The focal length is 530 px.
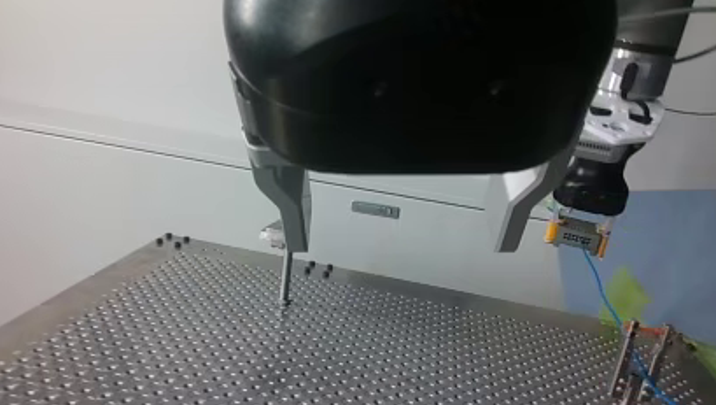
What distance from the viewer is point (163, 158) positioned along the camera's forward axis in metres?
1.329

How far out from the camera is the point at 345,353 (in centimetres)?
60.2

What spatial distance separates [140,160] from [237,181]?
251 millimetres

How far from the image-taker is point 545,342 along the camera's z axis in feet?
2.283

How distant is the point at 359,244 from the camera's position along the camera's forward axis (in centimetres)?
129.7

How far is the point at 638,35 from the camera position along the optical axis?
506 millimetres

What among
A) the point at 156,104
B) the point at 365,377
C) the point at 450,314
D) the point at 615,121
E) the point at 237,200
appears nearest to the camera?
the point at 615,121

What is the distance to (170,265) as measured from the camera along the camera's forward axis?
2.508ft

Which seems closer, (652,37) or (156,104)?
(652,37)

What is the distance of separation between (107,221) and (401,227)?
0.764m

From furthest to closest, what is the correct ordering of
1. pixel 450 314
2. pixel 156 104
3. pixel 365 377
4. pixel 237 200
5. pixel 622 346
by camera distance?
pixel 156 104 → pixel 237 200 → pixel 450 314 → pixel 365 377 → pixel 622 346

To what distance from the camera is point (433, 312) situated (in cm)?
73.5

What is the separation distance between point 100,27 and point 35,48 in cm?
21.1

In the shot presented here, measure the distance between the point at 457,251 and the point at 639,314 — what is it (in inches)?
19.15

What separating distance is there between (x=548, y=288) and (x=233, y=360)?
887 mm

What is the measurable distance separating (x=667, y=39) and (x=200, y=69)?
1.250 m

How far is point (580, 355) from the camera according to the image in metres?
0.677

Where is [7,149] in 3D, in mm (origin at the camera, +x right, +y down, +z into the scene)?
(-902, -135, 1382)

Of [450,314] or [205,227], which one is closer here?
[450,314]

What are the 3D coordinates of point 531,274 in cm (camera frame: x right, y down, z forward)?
(40.4, 16.7, 123.4)

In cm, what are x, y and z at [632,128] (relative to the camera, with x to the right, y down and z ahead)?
(24.3, -6.5, 47.4)

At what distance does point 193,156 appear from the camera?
1.315 m

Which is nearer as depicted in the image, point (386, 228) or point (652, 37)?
point (652, 37)
